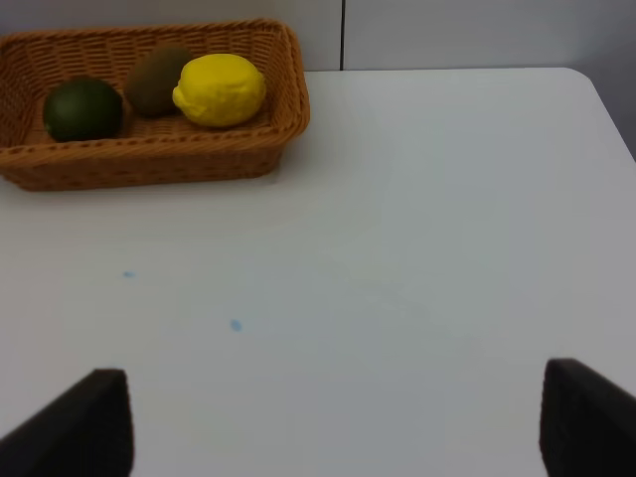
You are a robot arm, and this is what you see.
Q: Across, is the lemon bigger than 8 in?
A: No.
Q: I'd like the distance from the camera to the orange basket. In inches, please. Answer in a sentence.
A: Measured from the camera, the orange basket is 18.8 in away.
